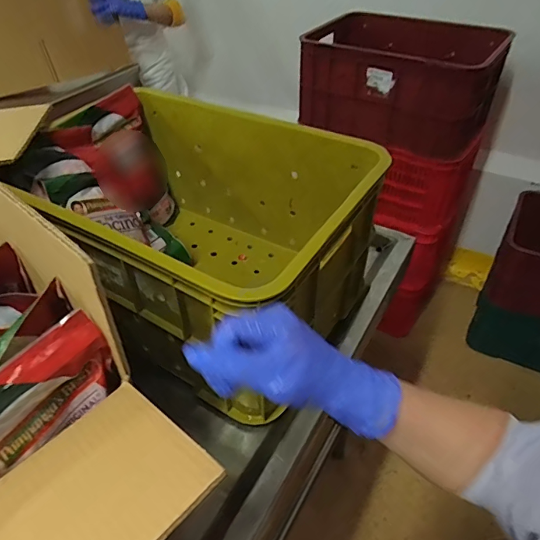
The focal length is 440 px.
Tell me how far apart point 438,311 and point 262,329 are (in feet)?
5.233

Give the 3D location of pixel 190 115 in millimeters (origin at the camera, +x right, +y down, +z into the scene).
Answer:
(-136, -265, 759)

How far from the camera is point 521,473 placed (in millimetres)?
306

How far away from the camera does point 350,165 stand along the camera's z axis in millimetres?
653

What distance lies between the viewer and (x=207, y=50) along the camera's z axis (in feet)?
6.420

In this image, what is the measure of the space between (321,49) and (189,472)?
113.3cm

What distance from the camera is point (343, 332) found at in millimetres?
721

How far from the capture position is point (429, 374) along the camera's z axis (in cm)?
152.8

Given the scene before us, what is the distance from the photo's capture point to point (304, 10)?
4.808 feet

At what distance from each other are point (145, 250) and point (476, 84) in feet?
3.333

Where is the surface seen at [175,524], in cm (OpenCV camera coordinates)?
(-6.2, 16.7, 28.7)

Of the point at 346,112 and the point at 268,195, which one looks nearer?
the point at 268,195

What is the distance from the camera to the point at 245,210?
2.708 feet

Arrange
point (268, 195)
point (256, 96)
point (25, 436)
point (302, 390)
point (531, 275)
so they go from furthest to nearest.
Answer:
1. point (256, 96)
2. point (531, 275)
3. point (268, 195)
4. point (25, 436)
5. point (302, 390)

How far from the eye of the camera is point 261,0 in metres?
1.596

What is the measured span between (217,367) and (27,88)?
155.2cm

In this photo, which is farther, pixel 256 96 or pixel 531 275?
pixel 256 96

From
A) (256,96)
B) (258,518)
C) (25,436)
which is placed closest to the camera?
(25,436)

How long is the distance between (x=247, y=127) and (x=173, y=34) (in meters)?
1.577

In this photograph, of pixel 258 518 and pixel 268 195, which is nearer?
pixel 258 518

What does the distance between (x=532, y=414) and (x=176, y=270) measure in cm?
156.8

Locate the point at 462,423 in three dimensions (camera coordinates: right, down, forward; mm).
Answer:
(155, 124, 359)

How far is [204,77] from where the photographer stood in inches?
81.88
